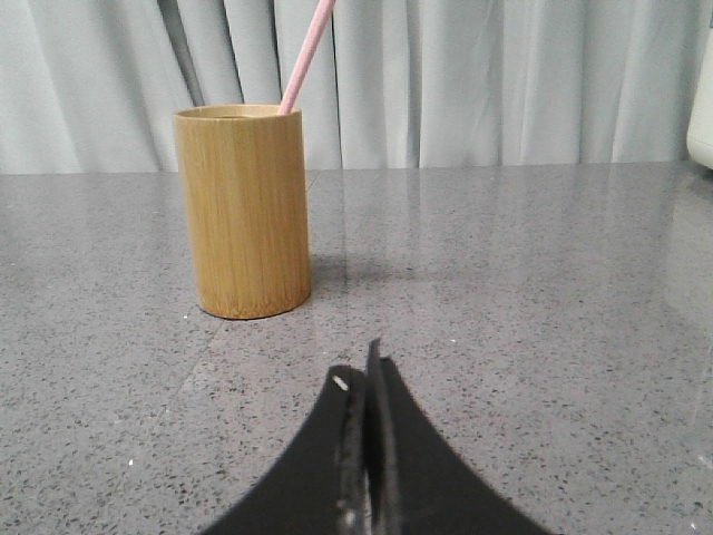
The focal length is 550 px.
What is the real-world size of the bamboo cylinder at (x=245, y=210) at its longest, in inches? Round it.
6 in.

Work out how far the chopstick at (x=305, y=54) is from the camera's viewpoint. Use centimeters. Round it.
32 cm.

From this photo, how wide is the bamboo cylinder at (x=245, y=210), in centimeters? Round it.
8 cm.

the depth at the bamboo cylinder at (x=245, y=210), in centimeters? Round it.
34 cm.

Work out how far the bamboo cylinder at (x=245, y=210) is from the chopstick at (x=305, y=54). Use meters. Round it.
0.10 m.

